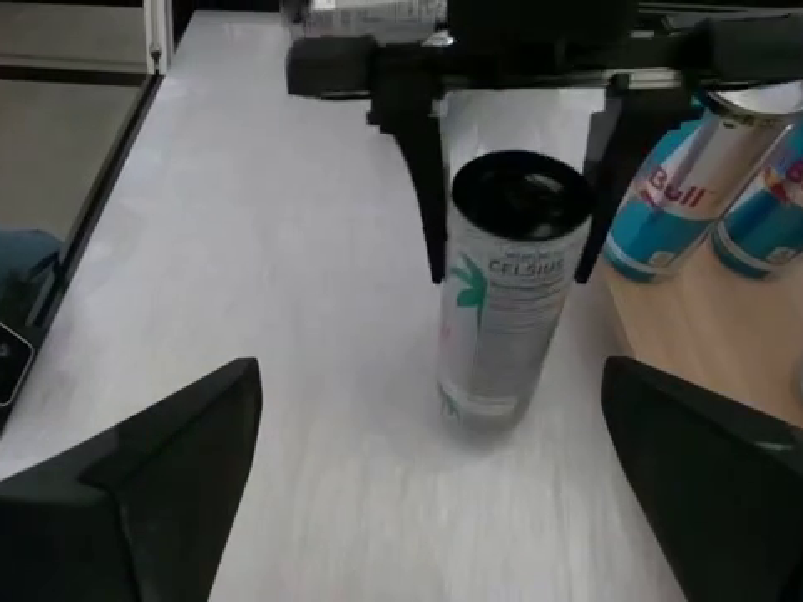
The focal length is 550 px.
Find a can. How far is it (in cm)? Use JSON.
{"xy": [522, 206], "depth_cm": 21.2}
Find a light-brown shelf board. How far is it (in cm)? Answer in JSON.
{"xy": [718, 326], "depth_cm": 32.2}
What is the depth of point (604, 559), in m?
0.299
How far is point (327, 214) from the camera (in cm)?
42.9
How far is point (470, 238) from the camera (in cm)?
21.2
